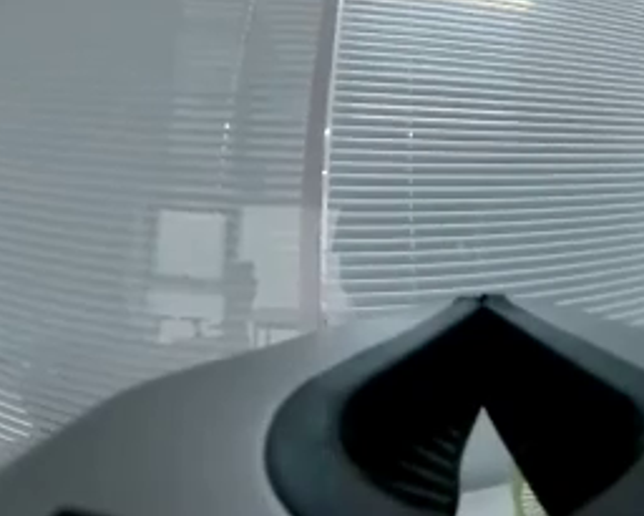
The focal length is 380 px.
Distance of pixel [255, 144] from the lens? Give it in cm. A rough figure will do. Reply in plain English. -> 65 cm or so.
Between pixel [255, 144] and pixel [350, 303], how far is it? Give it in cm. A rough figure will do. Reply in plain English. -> The distance is about 30 cm.
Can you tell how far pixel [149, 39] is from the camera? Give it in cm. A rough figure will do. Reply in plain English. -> Approximately 66 cm.
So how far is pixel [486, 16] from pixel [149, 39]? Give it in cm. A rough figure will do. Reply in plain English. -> Roughly 67 cm.
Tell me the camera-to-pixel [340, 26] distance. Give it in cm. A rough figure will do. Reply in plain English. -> Close to 64 cm.
